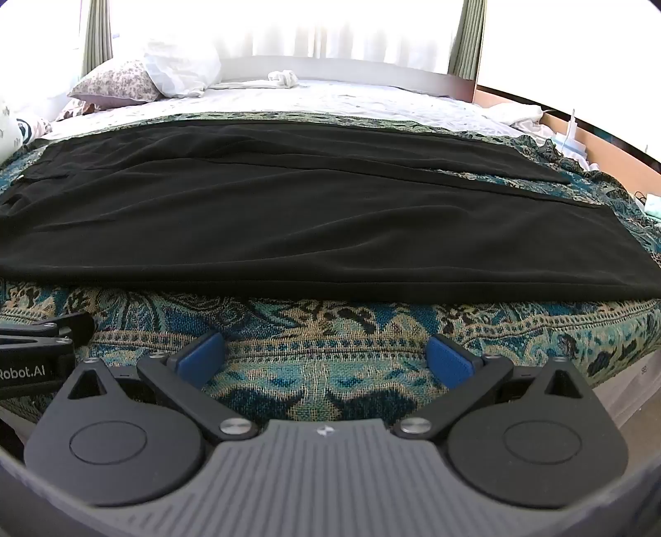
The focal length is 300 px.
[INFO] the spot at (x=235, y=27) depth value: 1.296 m
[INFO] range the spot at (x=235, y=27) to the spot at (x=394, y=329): 1.844 m
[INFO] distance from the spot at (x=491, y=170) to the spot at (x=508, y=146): 0.269 m
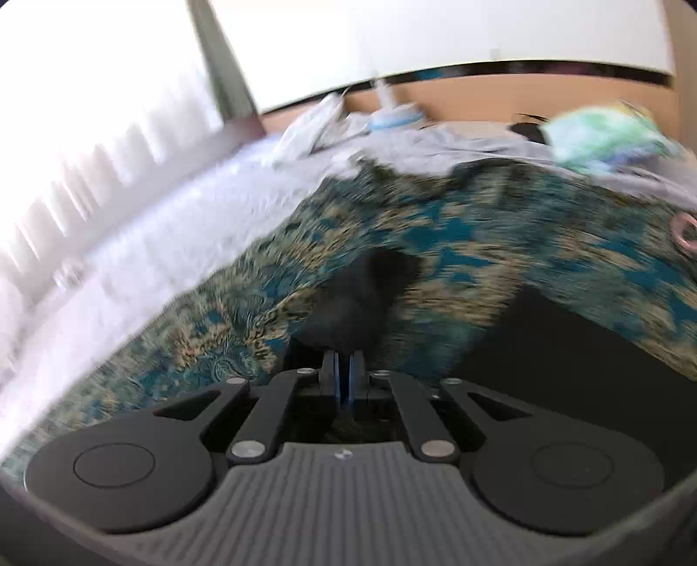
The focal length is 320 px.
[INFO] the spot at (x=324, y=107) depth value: 0.888 m
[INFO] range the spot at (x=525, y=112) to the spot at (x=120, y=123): 1.568 m
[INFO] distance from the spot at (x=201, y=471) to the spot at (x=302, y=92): 1.230 m
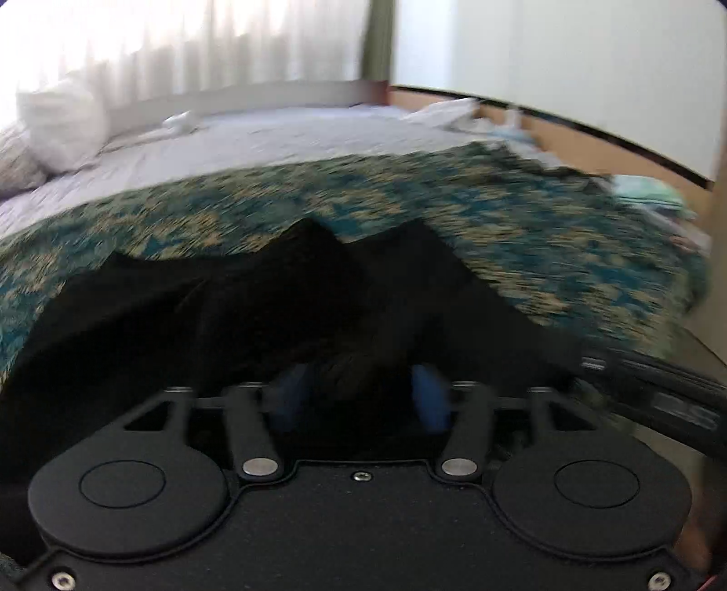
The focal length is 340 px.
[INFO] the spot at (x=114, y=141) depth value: 1.053 m
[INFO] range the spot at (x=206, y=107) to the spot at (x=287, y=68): 0.453 m
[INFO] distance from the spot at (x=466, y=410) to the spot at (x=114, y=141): 1.585 m
